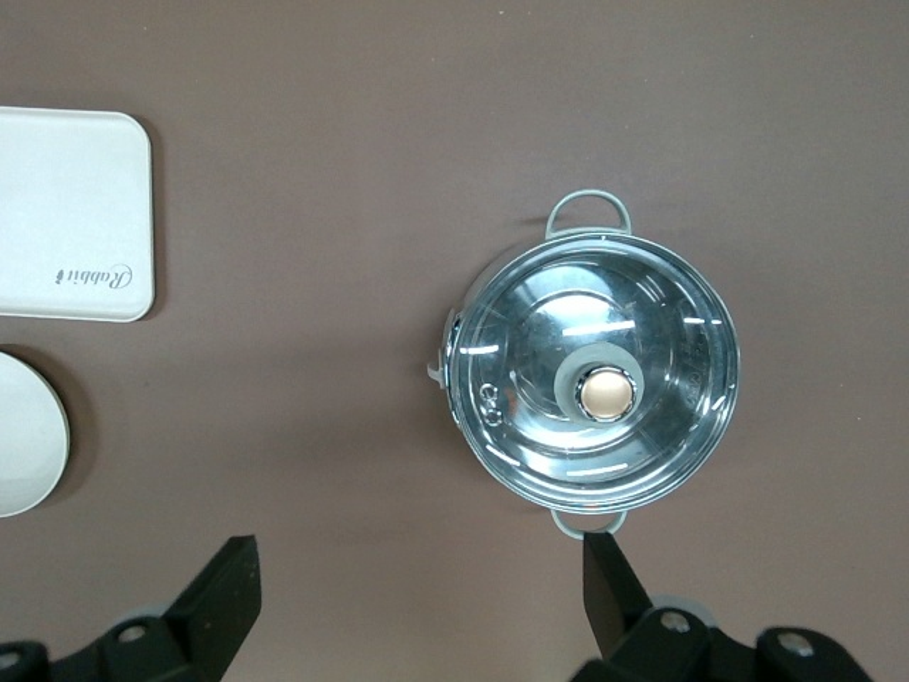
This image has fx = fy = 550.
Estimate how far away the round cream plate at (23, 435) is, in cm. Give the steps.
Physical size ≈ 15.8 cm
Edge pixels: (35, 371), (35, 506)
Size in the image = 506 - 371 = 135 px
Depth = focal length × physical size / size in the image = 550 × 15.8 / 135 = 64.4 cm
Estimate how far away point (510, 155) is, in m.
0.564
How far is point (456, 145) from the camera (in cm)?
56.5
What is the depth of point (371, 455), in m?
0.620
